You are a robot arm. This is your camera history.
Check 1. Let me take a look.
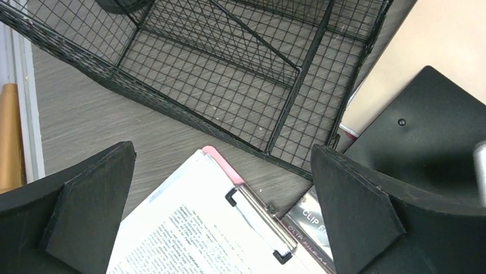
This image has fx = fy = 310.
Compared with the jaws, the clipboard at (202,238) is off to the left.
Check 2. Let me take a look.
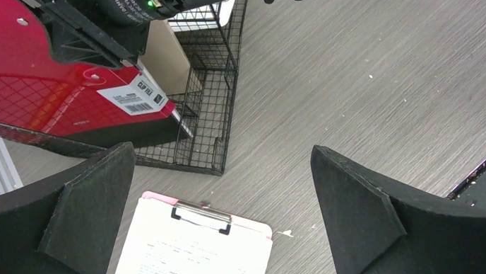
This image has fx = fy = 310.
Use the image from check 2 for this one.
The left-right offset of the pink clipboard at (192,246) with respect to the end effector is 48mm to the left.
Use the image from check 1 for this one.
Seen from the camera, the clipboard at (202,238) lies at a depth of 348mm.
